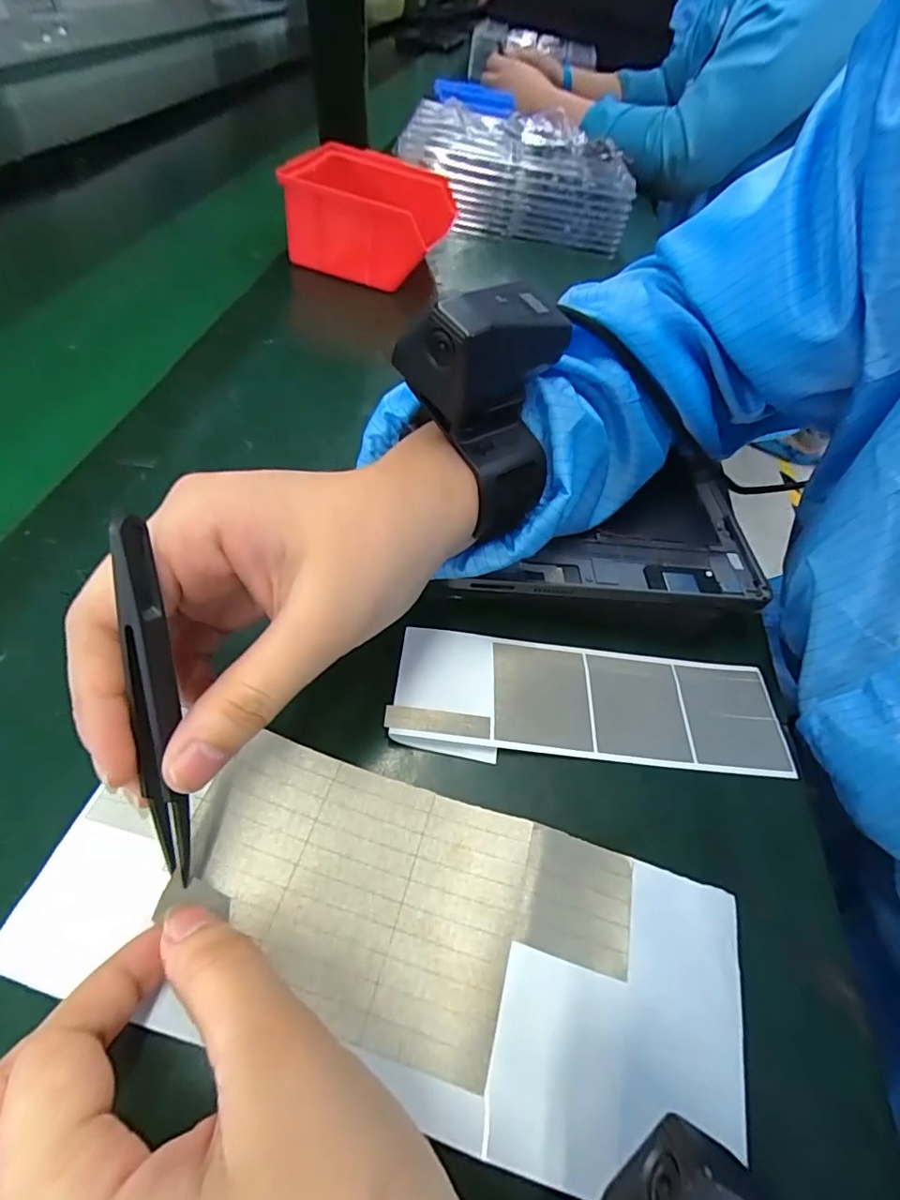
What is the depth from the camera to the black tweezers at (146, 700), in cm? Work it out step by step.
Edges: (129, 515), (183, 885)
True size parallel to the image plane ≈ 10.3 cm
Size in the image = sqrt((183 - 129)^2 + (885 - 515)^2) = 374 px
Focal length ≈ 520 px
Depth = focal length * true size / size in the image = 520 * 10.3 / 374 = 14.3 cm
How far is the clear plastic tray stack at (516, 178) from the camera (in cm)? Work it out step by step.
Edges: (396, 152), (636, 196)
True size parallel to the image plane ≈ 29.0 cm
Size in the image = sqrt((636 - 396)^2 + (196 - 152)^2) = 244 px
Depth = focal length * true size / size in the image = 520 * 29.0 / 244 = 61.8 cm
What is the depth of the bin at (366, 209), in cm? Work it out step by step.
Edges: (284, 213), (457, 213)
True size parallel to the image plane ≈ 15.9 cm
Size in the image = 457 - 284 = 173 px
Depth = focal length * true size / size in the image = 520 * 15.9 / 173 = 47.8 cm
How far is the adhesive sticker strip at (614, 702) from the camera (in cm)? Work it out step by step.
Edges: (386, 707), (791, 755)
True size parallel to the image plane ≈ 18.9 cm
Size in the image = sqrt((791 - 386)^2 + (755 - 707)^2) = 408 px
Depth = focal length * true size / size in the image = 520 * 18.9 / 408 = 24.1 cm
